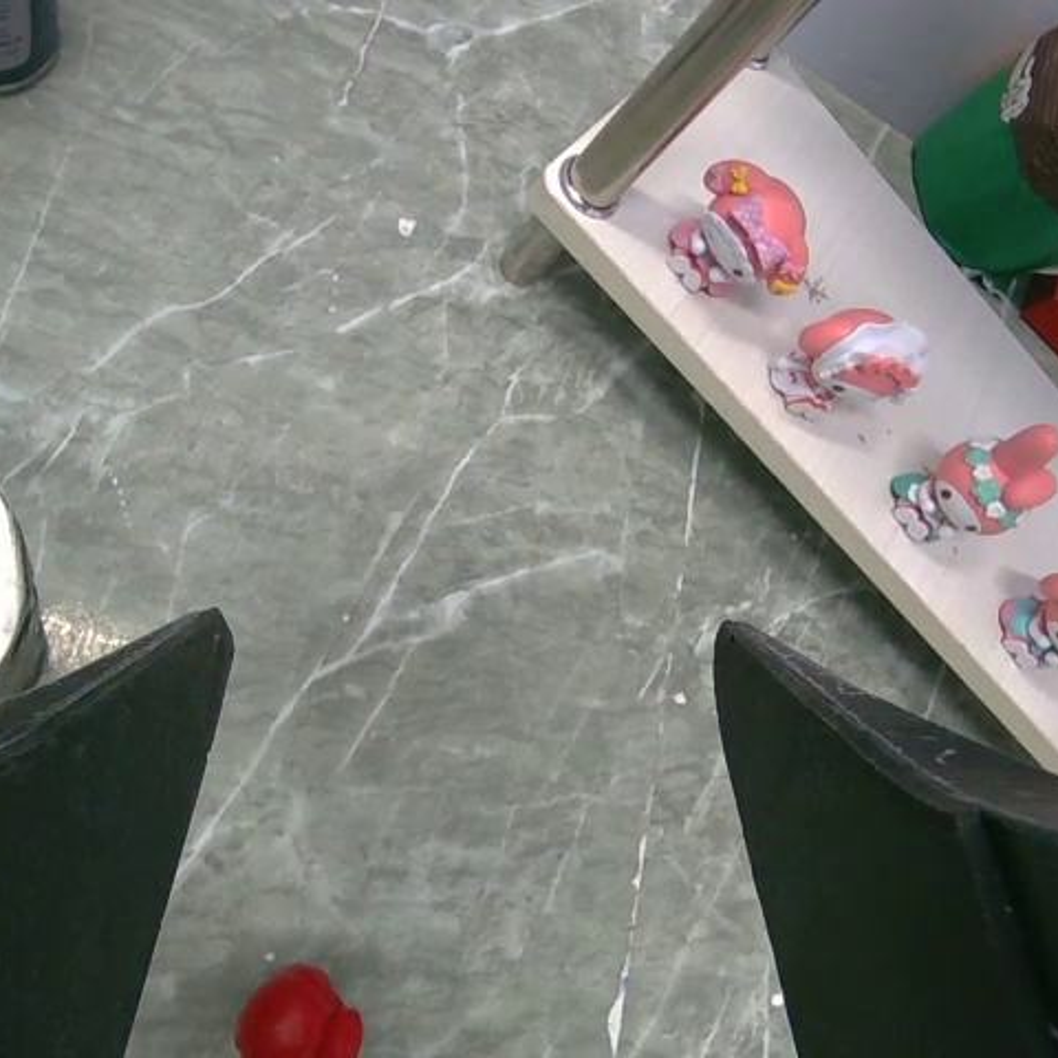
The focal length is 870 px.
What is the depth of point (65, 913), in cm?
9.6
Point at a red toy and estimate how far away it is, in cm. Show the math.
Pixel: (296, 1015)
Opposite edges: (243, 1010), (355, 1010)
Size in pixels = 355 - 243 = 112 px
Real size ≈ 3.5 cm
Distance = focal length * real size / size in pixels = 870 * 3.5 / 112 = 27.2 cm
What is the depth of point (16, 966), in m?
0.087
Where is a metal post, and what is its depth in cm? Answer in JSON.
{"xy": [737, 31], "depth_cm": 28.5}
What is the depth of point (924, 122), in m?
0.615
